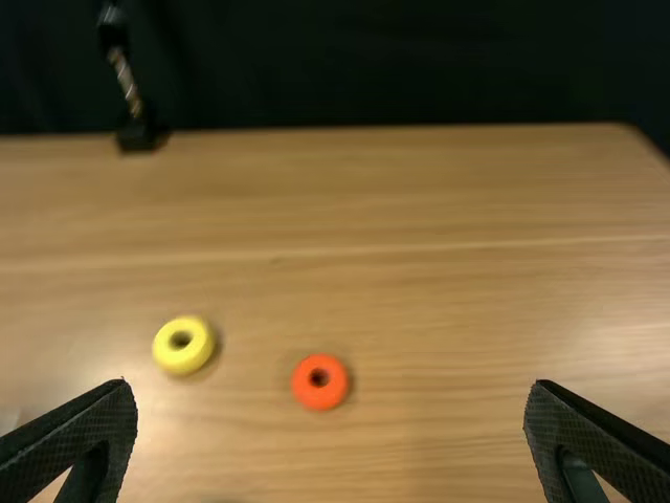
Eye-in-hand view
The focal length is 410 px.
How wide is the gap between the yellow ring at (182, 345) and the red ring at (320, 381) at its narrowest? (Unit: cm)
Roughly 7.1 cm
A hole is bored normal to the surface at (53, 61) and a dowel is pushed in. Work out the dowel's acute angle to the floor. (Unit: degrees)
Roughly 3°
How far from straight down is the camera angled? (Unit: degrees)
Roughly 42°
